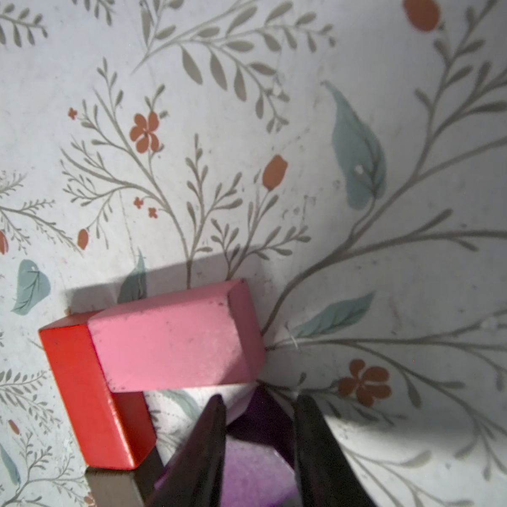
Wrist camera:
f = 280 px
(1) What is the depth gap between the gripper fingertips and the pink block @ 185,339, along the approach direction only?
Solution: 7 millimetres
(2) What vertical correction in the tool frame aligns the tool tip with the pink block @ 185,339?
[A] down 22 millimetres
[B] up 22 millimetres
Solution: B
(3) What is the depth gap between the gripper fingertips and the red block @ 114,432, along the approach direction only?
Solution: 8 millimetres
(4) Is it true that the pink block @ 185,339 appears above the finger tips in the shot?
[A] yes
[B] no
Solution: A
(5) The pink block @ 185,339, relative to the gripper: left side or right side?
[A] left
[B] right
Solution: A
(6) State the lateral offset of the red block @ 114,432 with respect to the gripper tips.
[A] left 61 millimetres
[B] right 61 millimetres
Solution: A
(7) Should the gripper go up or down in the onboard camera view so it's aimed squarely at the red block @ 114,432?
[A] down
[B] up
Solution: A
